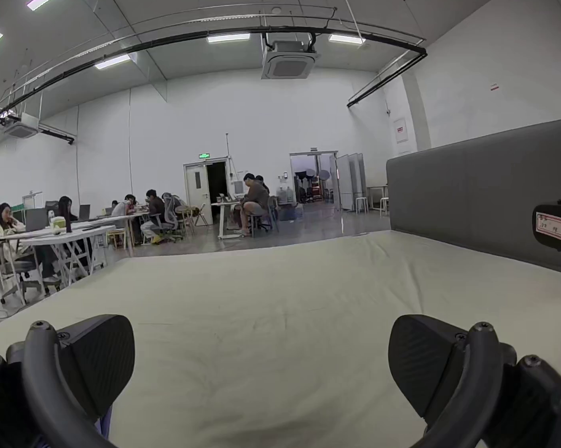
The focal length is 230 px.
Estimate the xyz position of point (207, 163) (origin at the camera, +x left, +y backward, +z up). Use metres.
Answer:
(2.313, -6.815, 1.947)

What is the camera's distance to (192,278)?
983mm

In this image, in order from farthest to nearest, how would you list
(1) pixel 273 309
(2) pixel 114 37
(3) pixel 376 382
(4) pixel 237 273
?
(2) pixel 114 37 > (4) pixel 237 273 > (1) pixel 273 309 > (3) pixel 376 382

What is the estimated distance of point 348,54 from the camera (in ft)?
19.777

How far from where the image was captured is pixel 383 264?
0.929m

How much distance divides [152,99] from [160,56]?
5.824ft

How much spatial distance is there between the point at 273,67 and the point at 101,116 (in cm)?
668.9

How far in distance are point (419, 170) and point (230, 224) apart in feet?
14.611

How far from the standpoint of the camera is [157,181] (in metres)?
6.573

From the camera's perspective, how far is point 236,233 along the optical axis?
188.89 inches

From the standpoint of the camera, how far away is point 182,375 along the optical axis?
381mm

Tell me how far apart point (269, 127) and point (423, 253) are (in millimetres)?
7017

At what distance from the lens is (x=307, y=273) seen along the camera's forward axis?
3.151 ft

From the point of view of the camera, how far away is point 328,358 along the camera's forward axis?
430 mm

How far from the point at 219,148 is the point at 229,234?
3529 mm

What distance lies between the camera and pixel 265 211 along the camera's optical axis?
4.370 meters

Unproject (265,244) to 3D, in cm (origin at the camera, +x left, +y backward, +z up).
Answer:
(26.2, -391.9, -36.4)

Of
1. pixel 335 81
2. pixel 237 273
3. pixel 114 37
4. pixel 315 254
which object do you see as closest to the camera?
pixel 237 273

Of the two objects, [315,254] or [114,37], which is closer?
[315,254]

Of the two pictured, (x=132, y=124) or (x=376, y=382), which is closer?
(x=376, y=382)

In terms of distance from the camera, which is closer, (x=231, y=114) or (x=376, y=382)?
(x=376, y=382)

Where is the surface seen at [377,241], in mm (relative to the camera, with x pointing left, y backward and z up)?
(-591, -1311, -114)

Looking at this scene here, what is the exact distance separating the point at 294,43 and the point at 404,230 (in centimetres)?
386.8
